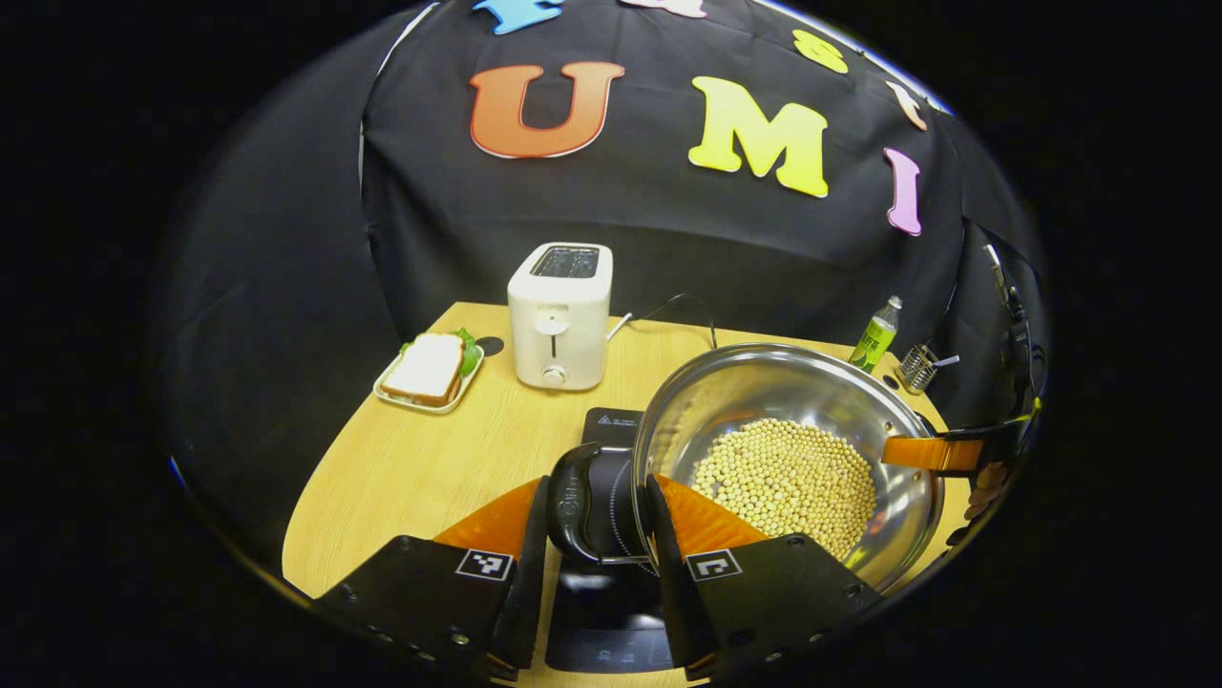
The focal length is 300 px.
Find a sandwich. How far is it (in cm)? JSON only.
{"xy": [428, 370], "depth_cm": 31.1}
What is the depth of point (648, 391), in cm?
39.6
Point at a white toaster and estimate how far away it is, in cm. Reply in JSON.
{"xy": [560, 314], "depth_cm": 30.3}
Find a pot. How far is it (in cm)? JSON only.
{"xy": [787, 458], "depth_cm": 20.0}
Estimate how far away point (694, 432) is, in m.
0.213
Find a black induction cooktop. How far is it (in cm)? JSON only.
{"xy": [612, 430], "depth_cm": 28.8}
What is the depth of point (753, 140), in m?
0.424
